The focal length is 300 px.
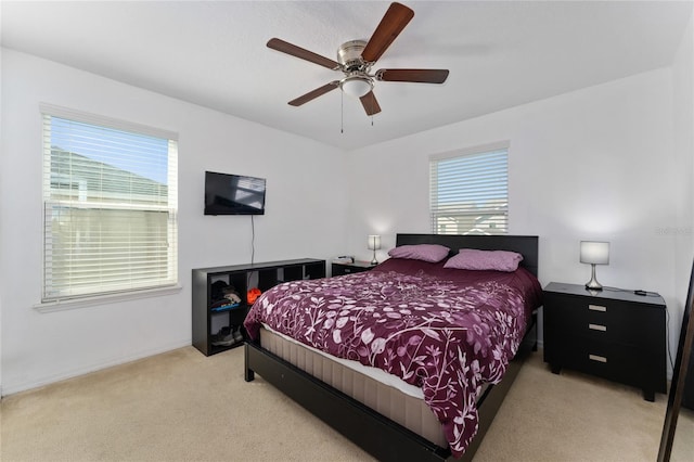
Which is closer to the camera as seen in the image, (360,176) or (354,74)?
(354,74)

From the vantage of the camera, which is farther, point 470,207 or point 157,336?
point 470,207

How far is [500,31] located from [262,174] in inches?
117

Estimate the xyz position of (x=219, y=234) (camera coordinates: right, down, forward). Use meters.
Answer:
(-1.52, 0.05, 3.52)

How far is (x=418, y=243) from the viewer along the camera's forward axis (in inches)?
161

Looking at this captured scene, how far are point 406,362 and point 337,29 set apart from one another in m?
2.13

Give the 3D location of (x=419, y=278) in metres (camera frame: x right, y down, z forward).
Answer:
(0.74, 0.49, 3.05)

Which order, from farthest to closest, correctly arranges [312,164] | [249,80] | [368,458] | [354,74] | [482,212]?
[312,164]
[482,212]
[249,80]
[354,74]
[368,458]

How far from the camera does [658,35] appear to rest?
2109 mm

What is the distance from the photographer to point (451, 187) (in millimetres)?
3879

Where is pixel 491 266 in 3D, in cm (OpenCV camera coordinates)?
(146, 36, 298)

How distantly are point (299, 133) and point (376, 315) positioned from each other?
3.31 meters

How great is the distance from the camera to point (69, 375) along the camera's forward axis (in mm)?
2520

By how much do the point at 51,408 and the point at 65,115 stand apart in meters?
2.29

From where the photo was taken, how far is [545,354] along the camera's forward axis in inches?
103

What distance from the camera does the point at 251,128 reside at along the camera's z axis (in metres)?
3.81

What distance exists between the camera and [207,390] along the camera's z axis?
2.33m

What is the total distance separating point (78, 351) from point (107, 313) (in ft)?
1.15

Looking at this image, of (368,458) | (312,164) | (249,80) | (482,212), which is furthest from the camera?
(312,164)

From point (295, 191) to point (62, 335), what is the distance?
2.89 meters

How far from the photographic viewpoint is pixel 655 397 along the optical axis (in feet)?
7.25

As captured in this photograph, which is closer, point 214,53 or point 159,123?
point 214,53

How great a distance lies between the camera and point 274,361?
7.19 ft
